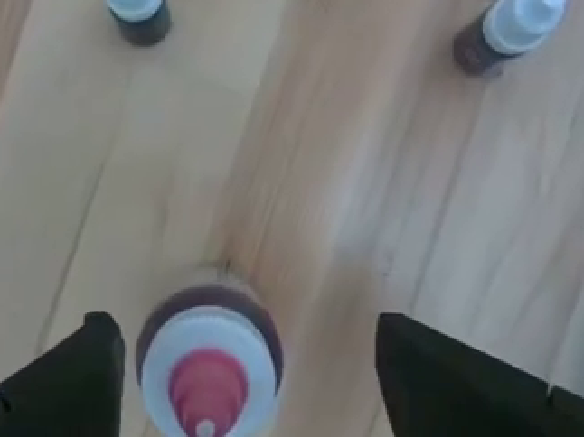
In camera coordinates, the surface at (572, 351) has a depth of 22.6 centimeters.
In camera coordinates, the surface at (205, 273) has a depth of 20.8 centimeters.
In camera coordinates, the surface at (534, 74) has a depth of 22.5 centimeters.
